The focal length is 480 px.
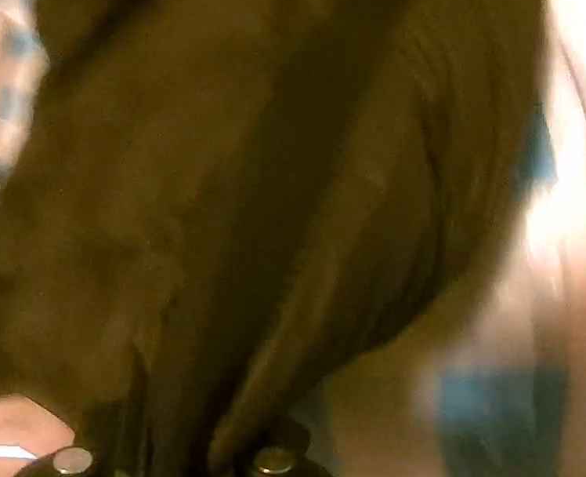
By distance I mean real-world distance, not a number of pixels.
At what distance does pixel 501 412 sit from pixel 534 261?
0.063 m

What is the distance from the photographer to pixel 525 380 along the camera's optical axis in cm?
17.8

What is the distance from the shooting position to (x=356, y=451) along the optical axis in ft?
0.750

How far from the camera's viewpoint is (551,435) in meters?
0.166

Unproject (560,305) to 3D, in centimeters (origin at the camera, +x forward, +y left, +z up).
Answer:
(17.0, -10.9, -2.5)

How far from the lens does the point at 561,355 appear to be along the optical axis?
0.168 m

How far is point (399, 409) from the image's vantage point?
0.216 meters

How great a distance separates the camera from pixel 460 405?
0.196 metres

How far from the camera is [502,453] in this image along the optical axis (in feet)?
0.592

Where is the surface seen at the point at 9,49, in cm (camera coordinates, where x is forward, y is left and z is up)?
(60.4, 41.7, 29.8)

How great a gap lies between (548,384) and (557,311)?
28mm

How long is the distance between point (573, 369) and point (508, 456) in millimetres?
47

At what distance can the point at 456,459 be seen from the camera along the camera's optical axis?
194 millimetres

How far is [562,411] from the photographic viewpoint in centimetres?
16.4

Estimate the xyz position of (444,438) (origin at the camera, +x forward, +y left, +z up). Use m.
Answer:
(0.200, -0.073, -0.088)
